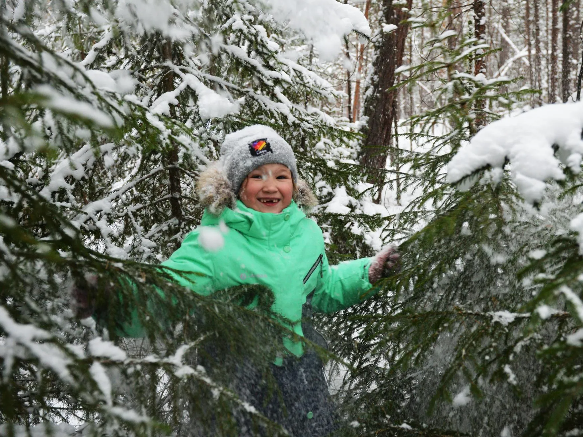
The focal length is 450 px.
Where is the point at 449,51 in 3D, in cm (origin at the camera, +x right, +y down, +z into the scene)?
(91, -97, 262)

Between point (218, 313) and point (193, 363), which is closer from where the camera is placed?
point (218, 313)

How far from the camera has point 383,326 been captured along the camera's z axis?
232cm

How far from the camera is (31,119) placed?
3.06 metres

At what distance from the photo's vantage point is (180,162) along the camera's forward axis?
3.68 metres

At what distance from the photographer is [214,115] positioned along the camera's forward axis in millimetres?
3044

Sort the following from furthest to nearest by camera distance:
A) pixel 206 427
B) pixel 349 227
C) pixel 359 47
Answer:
pixel 359 47
pixel 349 227
pixel 206 427

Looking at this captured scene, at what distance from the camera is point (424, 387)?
7.35 ft

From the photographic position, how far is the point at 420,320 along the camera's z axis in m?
1.81

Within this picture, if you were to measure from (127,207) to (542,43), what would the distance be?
89.9 feet

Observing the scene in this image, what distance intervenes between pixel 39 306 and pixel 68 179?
1.54m

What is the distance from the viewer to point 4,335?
2.25m

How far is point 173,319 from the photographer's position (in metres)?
1.59

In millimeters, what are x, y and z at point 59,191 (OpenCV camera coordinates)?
(-1702, -201, 3295)

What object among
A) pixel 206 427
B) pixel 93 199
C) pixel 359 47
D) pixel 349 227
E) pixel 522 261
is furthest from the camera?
pixel 359 47

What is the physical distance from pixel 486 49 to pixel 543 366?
3088mm

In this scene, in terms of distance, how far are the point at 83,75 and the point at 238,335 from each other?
3.35 feet

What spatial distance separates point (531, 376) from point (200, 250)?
163 cm

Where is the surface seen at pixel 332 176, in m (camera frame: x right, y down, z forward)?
(0.37, -0.37, 4.02)

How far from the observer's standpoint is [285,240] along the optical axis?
2.59 metres

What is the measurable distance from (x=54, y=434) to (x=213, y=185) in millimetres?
1542

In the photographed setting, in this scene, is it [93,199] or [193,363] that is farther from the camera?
[93,199]

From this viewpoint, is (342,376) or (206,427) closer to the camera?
(206,427)
